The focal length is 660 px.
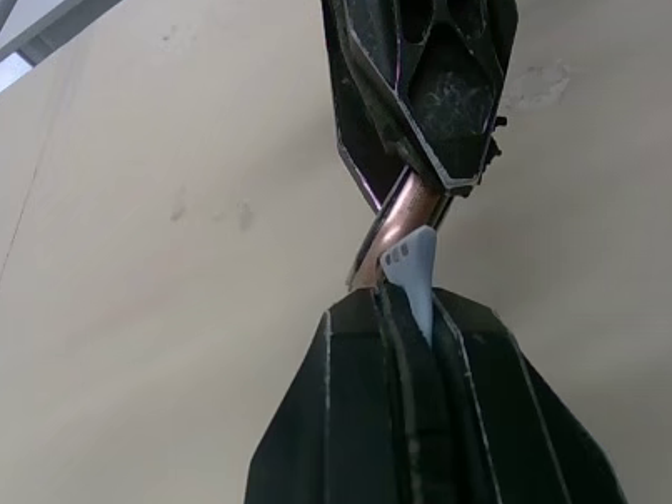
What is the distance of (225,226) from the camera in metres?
0.304

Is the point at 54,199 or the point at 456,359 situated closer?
the point at 456,359

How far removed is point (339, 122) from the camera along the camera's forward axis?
0.146m

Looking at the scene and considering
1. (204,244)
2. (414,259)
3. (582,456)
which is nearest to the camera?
(582,456)

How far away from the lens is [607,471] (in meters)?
0.061

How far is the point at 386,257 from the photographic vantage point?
0.318 feet

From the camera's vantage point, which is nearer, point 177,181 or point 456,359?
point 456,359

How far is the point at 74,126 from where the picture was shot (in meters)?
0.493

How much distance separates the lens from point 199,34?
17.92 inches

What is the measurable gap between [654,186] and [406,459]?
0.527ft

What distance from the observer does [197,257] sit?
0.303 metres

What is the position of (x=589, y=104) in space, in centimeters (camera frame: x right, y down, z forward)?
(8.8, -5.1, 22.6)

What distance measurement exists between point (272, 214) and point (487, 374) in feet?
0.744

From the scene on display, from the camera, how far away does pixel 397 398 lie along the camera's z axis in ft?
0.219

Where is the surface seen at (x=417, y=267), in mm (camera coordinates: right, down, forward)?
(11, 2, 91)

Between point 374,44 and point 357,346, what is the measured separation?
0.156 ft

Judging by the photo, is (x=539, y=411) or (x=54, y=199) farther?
(x=54, y=199)

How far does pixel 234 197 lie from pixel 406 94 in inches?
8.86

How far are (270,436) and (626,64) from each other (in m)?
0.212

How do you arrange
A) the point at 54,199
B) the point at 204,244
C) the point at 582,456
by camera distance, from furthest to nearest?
1. the point at 54,199
2. the point at 204,244
3. the point at 582,456

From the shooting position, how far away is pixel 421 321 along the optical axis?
82 millimetres

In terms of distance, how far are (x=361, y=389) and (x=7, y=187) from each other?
0.504 meters

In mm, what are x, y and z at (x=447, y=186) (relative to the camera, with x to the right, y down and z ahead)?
(16, -9, 93)
